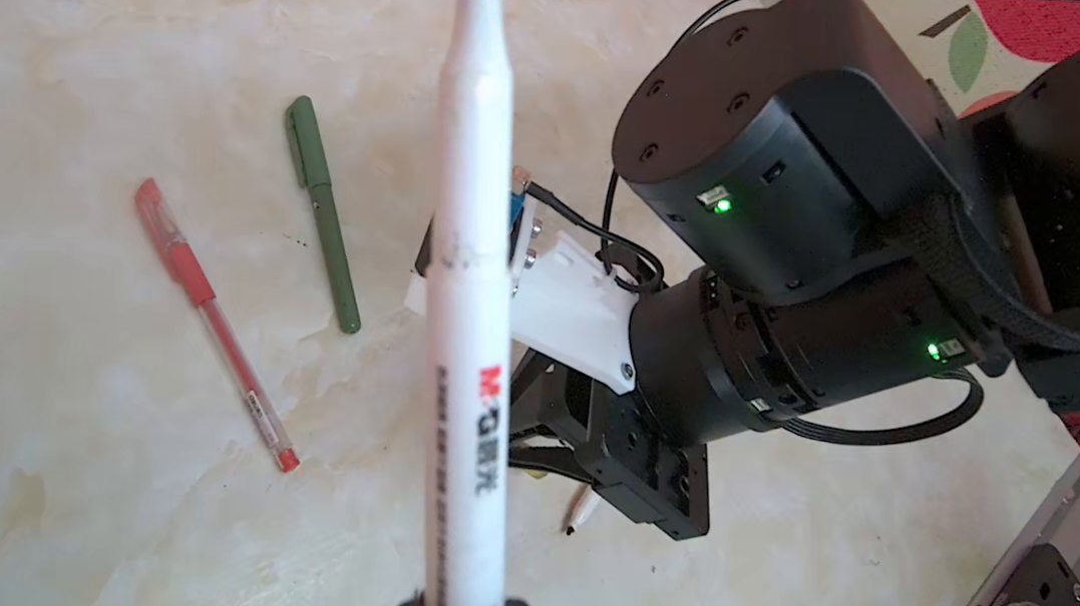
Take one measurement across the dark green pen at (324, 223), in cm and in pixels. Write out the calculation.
Physical size ≈ 13.5 cm
Edge pixels: (294, 100), (351, 333)
Apparent size = sqrt((351 - 294)^2 + (333 - 100)^2) = 240 px
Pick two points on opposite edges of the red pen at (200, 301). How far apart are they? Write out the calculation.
Physical size ≈ 14.9 cm
Edge pixels: (139, 187), (292, 470)
Apparent size = sqrt((292 - 139)^2 + (470 - 187)^2) = 322 px
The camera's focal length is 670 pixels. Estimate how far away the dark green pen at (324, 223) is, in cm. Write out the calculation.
Depth = focal length * physical size / apparent size = 670 * 13.5 / 240 = 37.7 cm
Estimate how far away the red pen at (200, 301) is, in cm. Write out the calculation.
Depth = focal length * physical size / apparent size = 670 * 14.9 / 322 = 31.0 cm
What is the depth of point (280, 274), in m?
0.347
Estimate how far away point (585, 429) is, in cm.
23.3
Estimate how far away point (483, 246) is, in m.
0.075
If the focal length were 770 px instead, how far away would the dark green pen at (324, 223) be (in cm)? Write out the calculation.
Depth = focal length * physical size / apparent size = 770 * 13.5 / 240 = 43.3 cm
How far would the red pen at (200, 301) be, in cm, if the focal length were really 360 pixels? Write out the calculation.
Depth = focal length * physical size / apparent size = 360 * 14.9 / 322 = 16.7 cm
